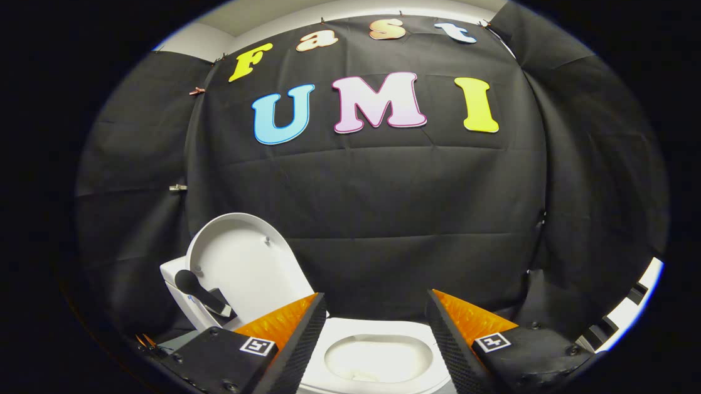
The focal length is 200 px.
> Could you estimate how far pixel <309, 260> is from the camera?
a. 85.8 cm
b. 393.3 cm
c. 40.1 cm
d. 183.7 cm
a
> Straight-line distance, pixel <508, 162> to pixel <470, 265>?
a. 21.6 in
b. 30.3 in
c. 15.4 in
a
